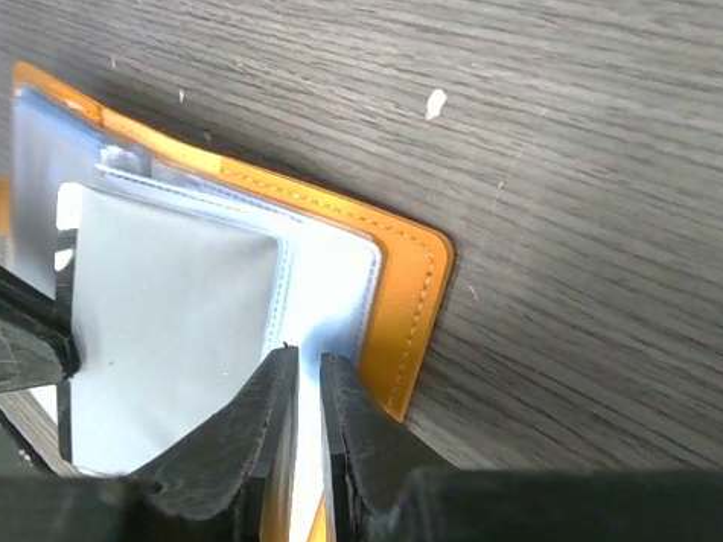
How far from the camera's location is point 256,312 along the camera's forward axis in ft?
0.499

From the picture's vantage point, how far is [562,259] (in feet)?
0.391

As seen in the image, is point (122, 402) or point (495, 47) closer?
point (495, 47)

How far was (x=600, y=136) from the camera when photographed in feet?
0.369

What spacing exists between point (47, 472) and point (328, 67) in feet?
0.740

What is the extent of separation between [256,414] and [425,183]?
60mm

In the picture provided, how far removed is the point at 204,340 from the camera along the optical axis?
15.7 cm

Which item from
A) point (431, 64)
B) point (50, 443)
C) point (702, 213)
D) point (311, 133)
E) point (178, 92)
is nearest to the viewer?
point (702, 213)

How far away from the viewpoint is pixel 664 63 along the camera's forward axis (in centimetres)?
10.5

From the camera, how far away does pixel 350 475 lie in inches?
3.13

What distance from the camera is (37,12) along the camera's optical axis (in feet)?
0.719

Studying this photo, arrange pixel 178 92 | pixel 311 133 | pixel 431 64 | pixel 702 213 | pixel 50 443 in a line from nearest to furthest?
pixel 702 213 < pixel 431 64 < pixel 311 133 < pixel 178 92 < pixel 50 443

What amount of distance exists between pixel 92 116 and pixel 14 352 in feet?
0.221

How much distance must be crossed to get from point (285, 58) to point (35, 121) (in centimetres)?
8.3

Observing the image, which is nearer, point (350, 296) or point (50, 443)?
point (350, 296)

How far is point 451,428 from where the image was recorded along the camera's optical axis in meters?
0.139

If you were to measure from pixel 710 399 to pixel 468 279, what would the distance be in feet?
0.151

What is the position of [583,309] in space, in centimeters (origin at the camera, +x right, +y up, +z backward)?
(3.9, -0.7, -11.8)

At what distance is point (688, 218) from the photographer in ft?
0.347

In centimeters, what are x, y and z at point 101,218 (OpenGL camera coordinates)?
(-6.2, 1.2, -15.2)

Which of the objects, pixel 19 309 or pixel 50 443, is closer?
pixel 19 309

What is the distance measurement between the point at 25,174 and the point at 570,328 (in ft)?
0.532

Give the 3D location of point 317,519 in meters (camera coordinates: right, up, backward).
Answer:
(-0.011, -0.063, -0.163)
